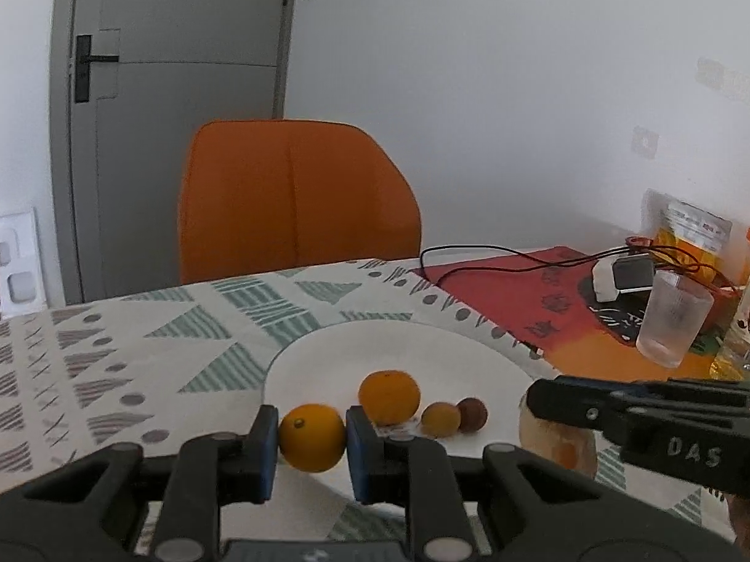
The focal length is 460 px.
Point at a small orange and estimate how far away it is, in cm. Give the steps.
Pixel: (310, 431)
Endpoints: (312, 404), (312, 472)
Size in pixels = 472 - 404 = 68 px
Actual size ~ 2.1 cm
Depth = focal length * actual size / size in pixels = 460 * 2.1 / 68 = 14.2 cm
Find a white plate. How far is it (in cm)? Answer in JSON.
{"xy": [324, 368], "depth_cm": 34.5}
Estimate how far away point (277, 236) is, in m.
0.794
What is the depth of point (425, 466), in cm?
8.8
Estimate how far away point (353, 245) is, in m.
0.865
